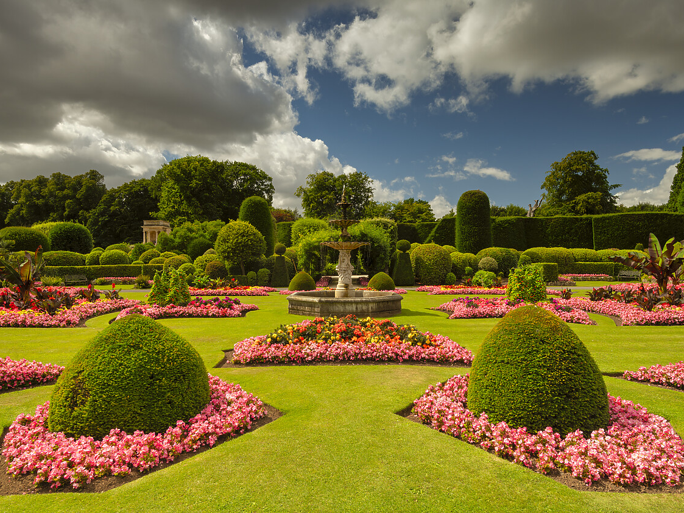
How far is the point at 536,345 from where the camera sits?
132 inches

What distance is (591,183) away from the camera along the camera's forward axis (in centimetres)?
4370

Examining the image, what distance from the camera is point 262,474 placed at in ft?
9.73

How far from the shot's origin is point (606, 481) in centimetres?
292

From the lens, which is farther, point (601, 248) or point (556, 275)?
point (601, 248)

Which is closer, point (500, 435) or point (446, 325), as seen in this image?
point (500, 435)

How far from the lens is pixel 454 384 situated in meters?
4.44

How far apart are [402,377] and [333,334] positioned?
2.13m

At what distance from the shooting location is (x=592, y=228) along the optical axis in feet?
106

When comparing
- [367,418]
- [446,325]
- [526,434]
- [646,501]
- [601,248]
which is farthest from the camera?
[601,248]

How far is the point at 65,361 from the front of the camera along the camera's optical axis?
651 cm

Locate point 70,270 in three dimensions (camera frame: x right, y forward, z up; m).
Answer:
(-18.50, 25.39, -0.98)

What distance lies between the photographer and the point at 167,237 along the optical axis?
35692 millimetres

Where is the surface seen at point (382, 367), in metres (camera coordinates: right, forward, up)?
(0.65, 6.15, -1.82)

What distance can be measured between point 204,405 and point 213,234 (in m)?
33.1

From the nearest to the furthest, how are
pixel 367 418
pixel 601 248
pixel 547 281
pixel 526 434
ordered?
pixel 526 434
pixel 367 418
pixel 547 281
pixel 601 248

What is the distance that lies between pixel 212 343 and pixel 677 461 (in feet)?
24.7

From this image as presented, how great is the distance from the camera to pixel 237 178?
49.2m

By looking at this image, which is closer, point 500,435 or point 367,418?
point 500,435

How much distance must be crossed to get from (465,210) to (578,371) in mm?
27020

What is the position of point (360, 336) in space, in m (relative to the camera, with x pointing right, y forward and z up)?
(0.35, 7.32, -1.56)

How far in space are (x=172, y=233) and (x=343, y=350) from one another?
36.6 metres

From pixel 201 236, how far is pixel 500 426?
113 feet
